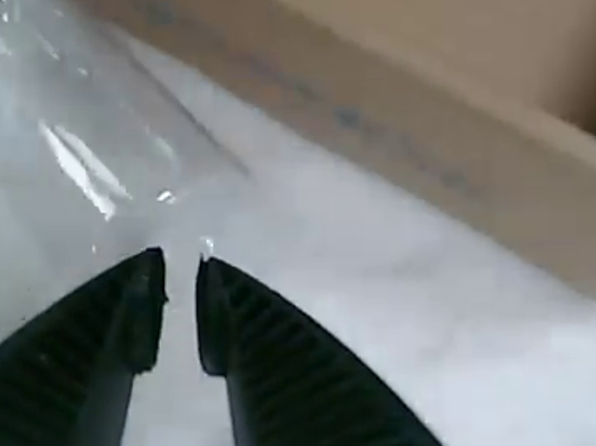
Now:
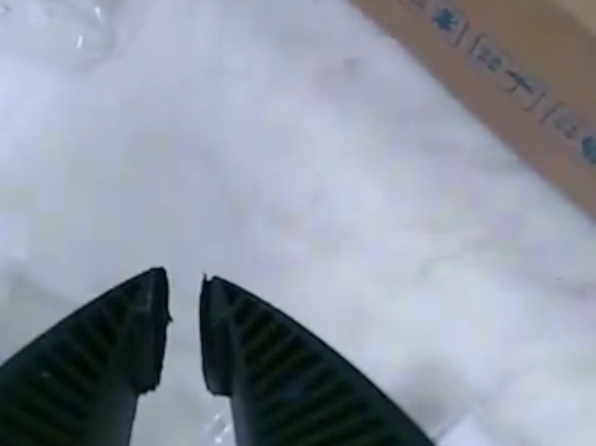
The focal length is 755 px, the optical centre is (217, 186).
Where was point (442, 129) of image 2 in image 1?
[211, 130]
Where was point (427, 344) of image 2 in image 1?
hidden
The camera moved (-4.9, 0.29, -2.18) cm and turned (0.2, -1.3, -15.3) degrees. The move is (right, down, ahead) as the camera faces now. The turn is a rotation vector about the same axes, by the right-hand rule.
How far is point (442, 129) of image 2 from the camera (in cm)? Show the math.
Match in image 1: (211, 130)
Lens distortion: small
Corrected for the turn = (211, 130) rotated by (-0.2, 1.3, 15.3) degrees = (243, 135)
Parallax in x = 243 - 442 = -199 px
Pixels from centre = 243 - 217 = 26 px
Depth = (focal length * move right - pixels from centre * move ahead) / parallax = (755 * (-4.9) - 26 * (-2.18)) / (-199) = (-3699.5 - (-56.68)) / (-199) = -3642.82 / (-199) = 18.3 cm
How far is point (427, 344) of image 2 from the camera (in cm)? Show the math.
Match in image 1: hidden, so can't triangulate
Depth by eye ≈ 16.8 cm
